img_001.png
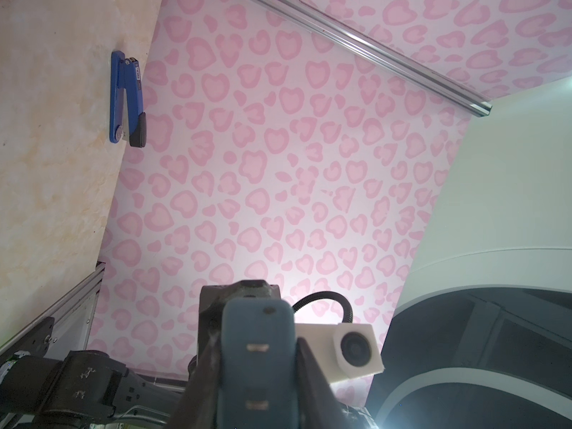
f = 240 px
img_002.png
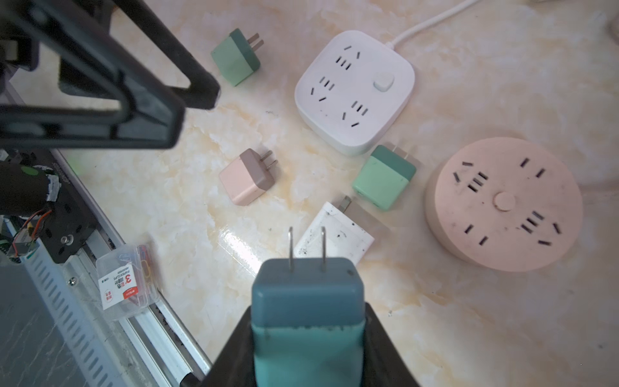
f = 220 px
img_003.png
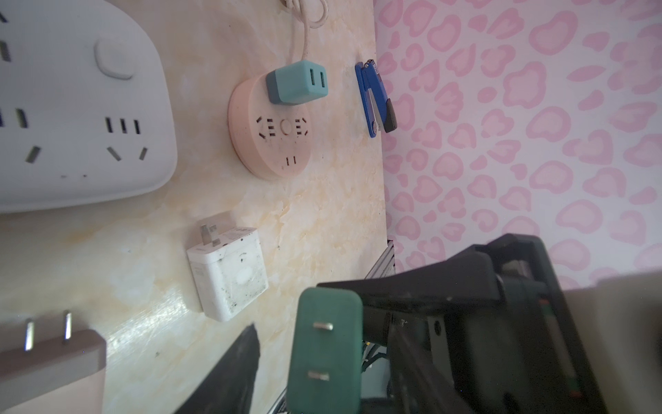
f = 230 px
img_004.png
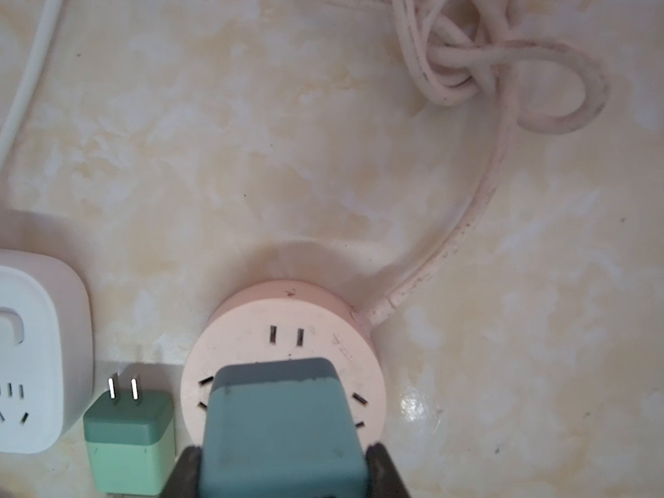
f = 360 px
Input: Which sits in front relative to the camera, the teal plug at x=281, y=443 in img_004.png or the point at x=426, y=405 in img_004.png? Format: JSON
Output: {"estimate": "teal plug at x=281, y=443 in img_004.png"}
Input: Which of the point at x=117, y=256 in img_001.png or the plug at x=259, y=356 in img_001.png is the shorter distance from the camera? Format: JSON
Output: {"estimate": "plug at x=259, y=356 in img_001.png"}
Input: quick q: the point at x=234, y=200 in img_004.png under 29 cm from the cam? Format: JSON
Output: {"estimate": true}
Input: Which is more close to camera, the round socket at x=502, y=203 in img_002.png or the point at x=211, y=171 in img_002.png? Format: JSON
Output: {"estimate": "round socket at x=502, y=203 in img_002.png"}
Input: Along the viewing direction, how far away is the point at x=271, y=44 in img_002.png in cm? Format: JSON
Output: {"estimate_cm": 27.3}
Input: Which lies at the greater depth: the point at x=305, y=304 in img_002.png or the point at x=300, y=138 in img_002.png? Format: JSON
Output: {"estimate": "point at x=300, y=138 in img_002.png"}
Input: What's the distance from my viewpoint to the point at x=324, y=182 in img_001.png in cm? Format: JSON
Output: {"estimate_cm": 73.8}
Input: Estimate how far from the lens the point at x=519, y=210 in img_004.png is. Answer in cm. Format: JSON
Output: {"estimate_cm": 19.3}
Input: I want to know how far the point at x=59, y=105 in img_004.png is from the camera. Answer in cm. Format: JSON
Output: {"estimate_cm": 16.8}
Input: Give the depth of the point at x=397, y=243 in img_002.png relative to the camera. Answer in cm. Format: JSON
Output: {"estimate_cm": 21.0}
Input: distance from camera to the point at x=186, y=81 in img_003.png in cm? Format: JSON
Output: {"estimate_cm": 18.7}
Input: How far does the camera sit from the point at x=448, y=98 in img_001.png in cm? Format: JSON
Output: {"estimate_cm": 78.3}
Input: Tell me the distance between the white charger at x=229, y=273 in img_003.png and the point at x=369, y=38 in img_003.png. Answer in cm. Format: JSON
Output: {"estimate_cm": 58.2}
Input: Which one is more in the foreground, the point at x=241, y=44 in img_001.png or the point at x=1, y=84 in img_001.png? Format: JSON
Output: {"estimate": "point at x=1, y=84 in img_001.png"}
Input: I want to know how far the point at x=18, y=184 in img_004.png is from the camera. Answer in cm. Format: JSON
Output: {"estimate_cm": 17.3}
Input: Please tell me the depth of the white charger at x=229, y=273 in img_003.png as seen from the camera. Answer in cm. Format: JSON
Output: {"estimate_cm": 18.6}
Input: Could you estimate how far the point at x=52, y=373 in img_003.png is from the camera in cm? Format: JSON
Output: {"estimate_cm": 10.9}
